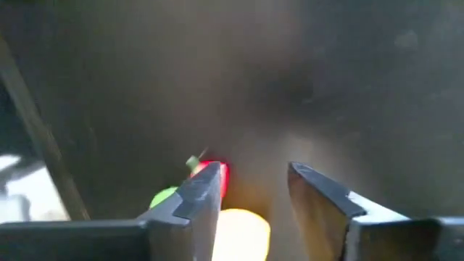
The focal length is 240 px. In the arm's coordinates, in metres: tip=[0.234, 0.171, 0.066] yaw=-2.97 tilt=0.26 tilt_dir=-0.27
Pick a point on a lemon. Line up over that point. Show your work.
Lemon: at (239, 233)
Going straight down, the gripper lands at: (272, 133)
Error right in the image ≈ -0.016 m
Error up in the image ≈ -0.062 m
Image right, in the arm's axes = (cos(yaw), sin(yaw)) = (cos(-2.97), sin(-2.97)) = (-0.985, -0.171)
Image up, in the arm's axes = (-sin(yaw), cos(yaw)) = (0.171, -0.985)
Move = error right · image right + error up · image up = -0.016 · (-0.985, -0.171) + (-0.062) · (0.171, -0.985) = (0.005, 0.064) m
Target = tip + move = (0.234, 0.171) + (0.005, 0.064) = (0.239, 0.235) m
Distance to move = √(0.005² + 0.064²) = 0.064 m
Lined up before moving (within 0.02 m)? 0.064 ≥ 0.02, so no
